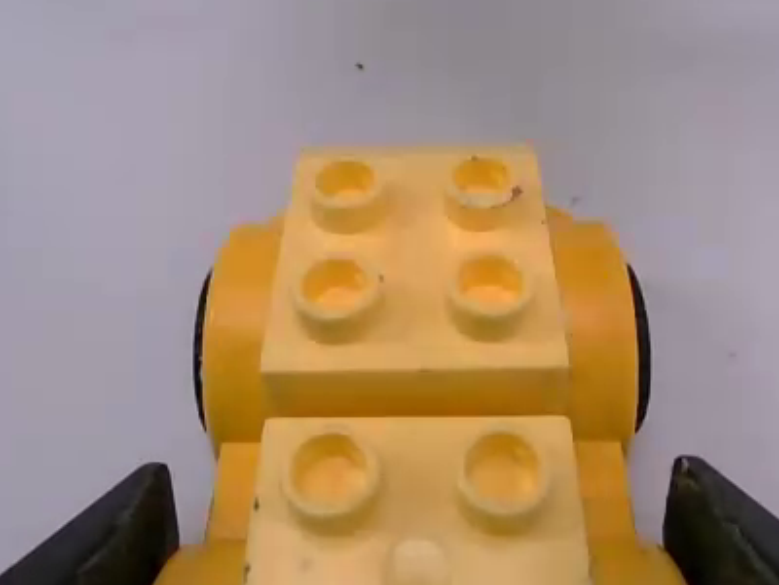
Q1. How far is the block at pixel (419, 556) from where the picture was taken in cm? A rough figure will do.
A1. 7 cm

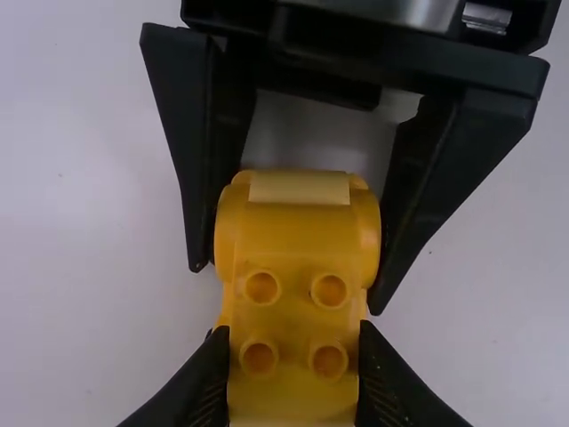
Q2. How far is the yellow block at pixel (297, 233) from where the picture was taken in cm? A rough figure will do.
A2. 9 cm

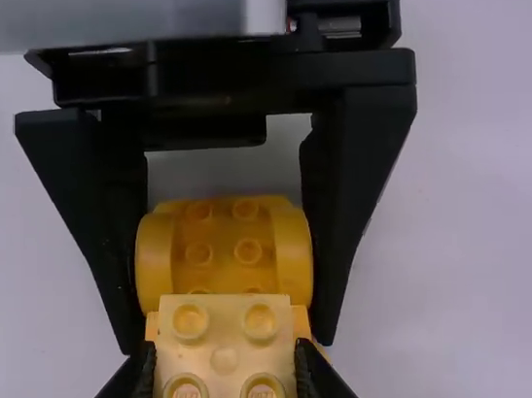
Q3. How far is the yellow block at pixel (225, 395) from where the picture was taken in cm? A rough figure will do.
A3. 8 cm

